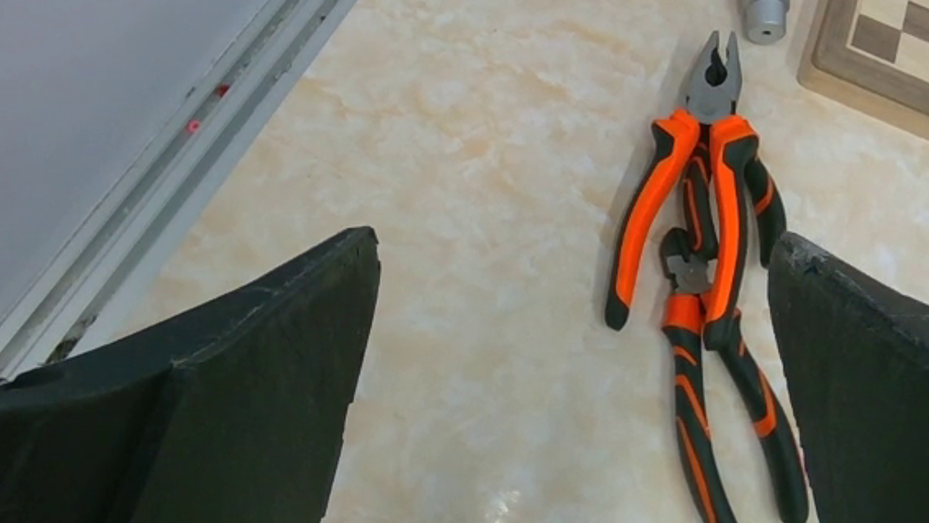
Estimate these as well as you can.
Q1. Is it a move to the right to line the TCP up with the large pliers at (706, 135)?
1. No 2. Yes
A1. 2

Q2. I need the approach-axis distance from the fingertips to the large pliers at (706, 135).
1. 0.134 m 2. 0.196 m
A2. 2

